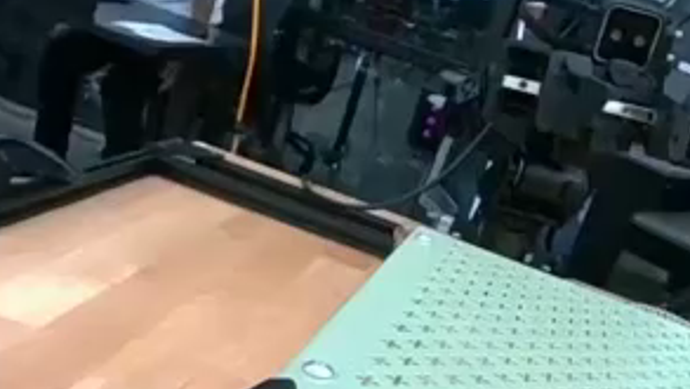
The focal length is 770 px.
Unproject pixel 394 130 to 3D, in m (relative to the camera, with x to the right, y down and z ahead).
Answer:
(0.195, -0.236, 2.948)

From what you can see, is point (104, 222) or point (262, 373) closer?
point (262, 373)

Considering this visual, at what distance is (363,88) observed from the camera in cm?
295.4

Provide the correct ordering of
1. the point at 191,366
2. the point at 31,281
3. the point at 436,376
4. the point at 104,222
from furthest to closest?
the point at 104,222
the point at 31,281
the point at 191,366
the point at 436,376

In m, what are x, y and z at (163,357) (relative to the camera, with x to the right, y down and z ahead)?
(-0.109, 0.100, 0.470)

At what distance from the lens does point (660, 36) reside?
569 millimetres

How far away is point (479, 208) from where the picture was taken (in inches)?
29.72

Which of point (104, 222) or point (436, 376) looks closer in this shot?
point (436, 376)

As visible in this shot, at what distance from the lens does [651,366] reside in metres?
0.306

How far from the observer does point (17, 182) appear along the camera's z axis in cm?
65.3

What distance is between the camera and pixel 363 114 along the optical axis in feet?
9.748

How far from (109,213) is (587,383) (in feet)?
1.602

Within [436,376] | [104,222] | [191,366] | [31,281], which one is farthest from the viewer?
[104,222]

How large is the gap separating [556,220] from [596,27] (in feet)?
0.616

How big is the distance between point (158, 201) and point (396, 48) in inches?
91.37

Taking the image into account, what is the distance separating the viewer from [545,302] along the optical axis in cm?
34.5

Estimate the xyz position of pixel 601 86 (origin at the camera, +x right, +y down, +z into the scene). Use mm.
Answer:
(179, -75, 526)

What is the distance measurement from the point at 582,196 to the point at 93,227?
0.421m

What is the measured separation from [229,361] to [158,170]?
36.0 cm

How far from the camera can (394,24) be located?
9.947 ft

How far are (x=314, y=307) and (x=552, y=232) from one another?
0.262 m

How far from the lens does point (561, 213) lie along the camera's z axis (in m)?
0.701
